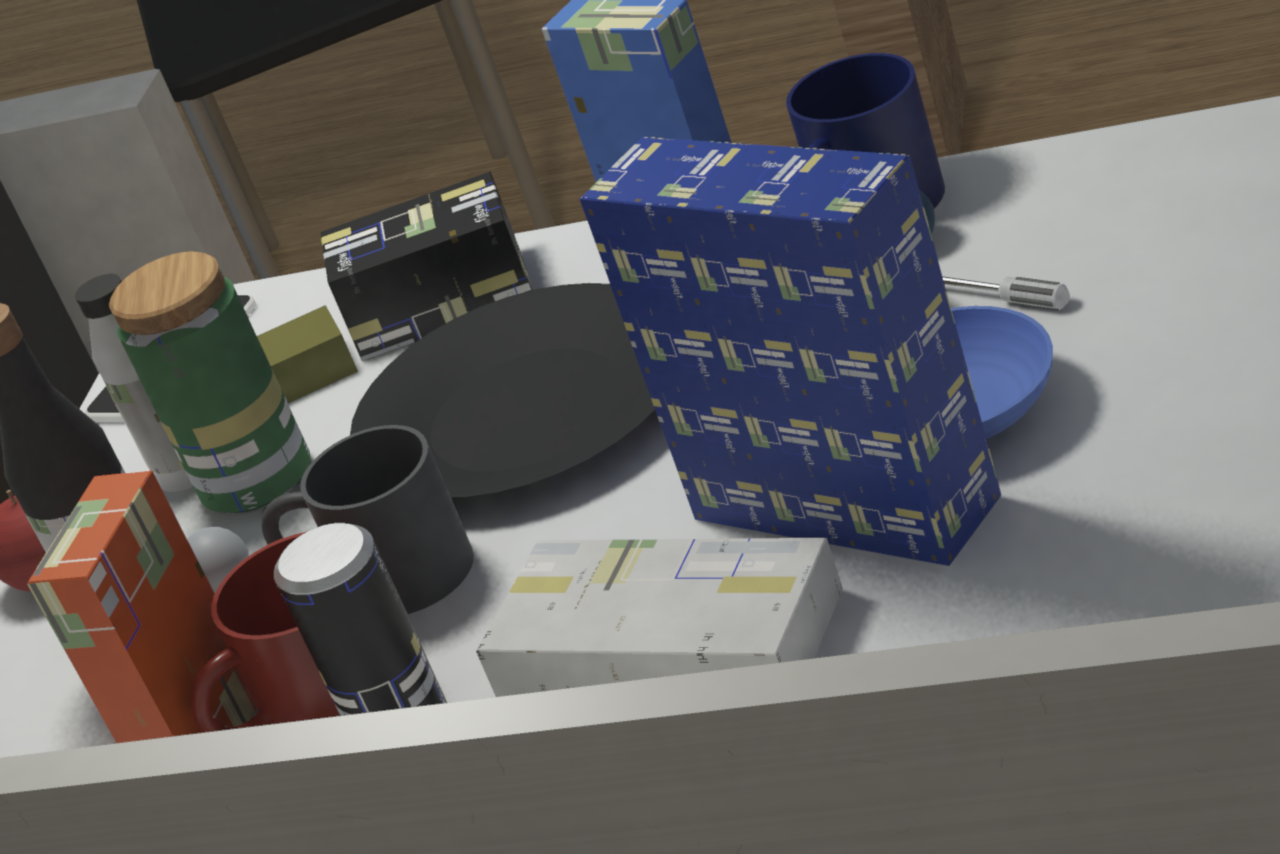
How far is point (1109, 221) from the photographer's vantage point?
1.523 m

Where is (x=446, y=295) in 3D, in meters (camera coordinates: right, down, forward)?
(-0.128, -0.087, 1.639)

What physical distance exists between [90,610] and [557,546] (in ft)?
0.840

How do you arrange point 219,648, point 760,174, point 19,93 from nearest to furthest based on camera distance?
1. point 760,174
2. point 219,648
3. point 19,93

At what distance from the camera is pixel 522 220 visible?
11.923ft

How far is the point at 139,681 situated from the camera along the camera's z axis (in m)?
1.273

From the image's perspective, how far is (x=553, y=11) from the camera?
13.794 feet

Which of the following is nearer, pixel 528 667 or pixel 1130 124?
pixel 528 667

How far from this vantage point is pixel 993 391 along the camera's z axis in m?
1.408

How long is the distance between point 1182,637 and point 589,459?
728 mm

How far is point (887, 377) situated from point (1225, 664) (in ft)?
1.553

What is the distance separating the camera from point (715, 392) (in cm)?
131.8

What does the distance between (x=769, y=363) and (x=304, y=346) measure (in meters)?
0.454

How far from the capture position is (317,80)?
167.84 inches

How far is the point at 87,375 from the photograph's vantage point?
324.5cm

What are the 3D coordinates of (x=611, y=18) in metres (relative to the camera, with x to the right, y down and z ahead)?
(-0.018, -0.260, 1.577)

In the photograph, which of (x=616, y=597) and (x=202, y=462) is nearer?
(x=616, y=597)
